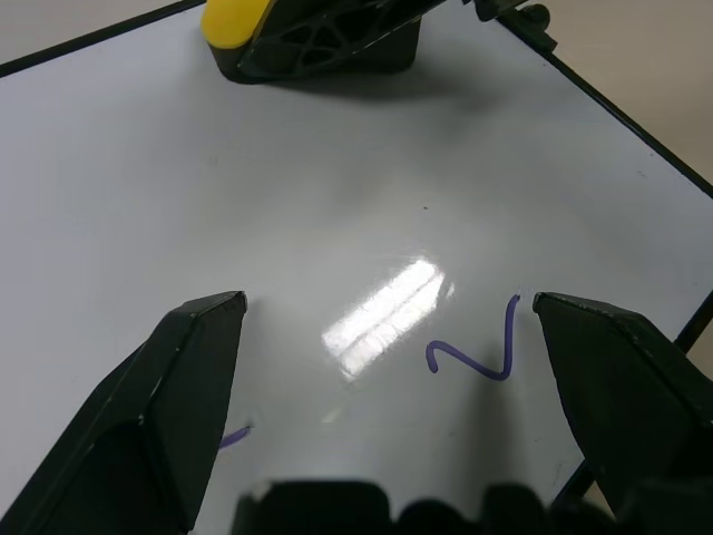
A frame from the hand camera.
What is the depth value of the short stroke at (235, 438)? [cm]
10.1
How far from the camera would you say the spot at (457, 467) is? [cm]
10.4
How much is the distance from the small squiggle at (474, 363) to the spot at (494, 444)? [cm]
2.0
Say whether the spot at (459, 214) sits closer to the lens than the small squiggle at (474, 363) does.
No.
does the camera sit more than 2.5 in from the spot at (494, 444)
Yes.
